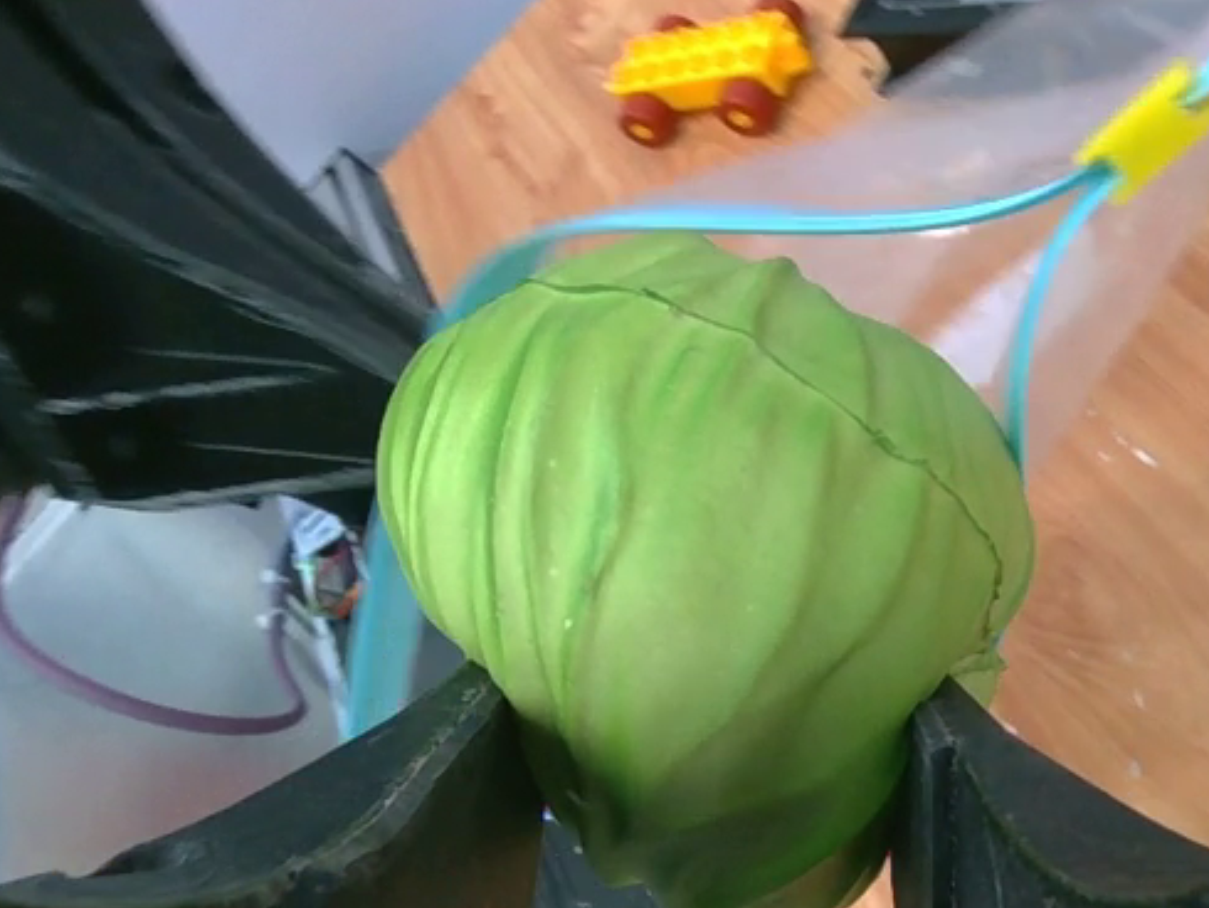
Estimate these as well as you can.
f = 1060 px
Side to side, the width of the green cabbage at x=714, y=516 is about 0.064 m.
The range from the camera to the green cabbage at x=714, y=516 is 0.106 m.
